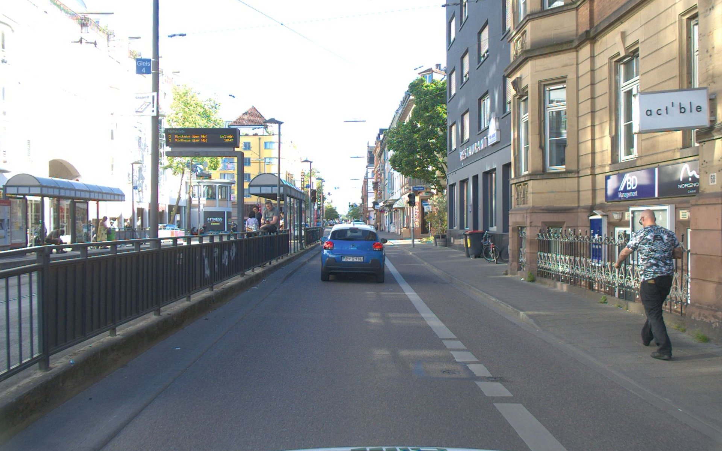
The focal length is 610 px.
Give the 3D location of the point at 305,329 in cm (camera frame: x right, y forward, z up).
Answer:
(-89, 881, -149)

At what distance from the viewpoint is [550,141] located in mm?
17818

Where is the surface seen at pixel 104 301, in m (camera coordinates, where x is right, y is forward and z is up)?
(-2.59, 6.00, -0.75)

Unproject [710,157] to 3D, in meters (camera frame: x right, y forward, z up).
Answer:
(4.62, 8.15, 0.83)

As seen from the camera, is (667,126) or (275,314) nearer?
(667,126)

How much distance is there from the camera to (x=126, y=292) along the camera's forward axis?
6.58 meters

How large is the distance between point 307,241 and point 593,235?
808 inches

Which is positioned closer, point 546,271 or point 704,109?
point 704,109

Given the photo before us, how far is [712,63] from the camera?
8100 millimetres

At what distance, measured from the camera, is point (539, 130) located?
50.3 feet

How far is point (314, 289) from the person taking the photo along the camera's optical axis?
13642 mm

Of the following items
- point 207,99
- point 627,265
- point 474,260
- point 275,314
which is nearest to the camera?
point 627,265

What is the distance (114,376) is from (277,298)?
6.03 m

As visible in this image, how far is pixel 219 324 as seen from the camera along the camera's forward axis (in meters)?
8.85

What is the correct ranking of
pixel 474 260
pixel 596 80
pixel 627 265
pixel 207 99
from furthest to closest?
pixel 207 99
pixel 474 260
pixel 596 80
pixel 627 265

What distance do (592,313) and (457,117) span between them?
22.2 metres

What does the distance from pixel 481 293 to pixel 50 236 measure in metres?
19.2

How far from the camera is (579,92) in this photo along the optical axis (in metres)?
14.6

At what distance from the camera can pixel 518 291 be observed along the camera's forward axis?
42.7 ft

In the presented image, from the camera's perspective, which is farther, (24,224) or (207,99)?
(207,99)

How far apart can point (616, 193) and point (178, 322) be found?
9344mm

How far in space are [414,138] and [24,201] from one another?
89.3 feet

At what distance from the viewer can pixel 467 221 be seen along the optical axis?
99.9 ft
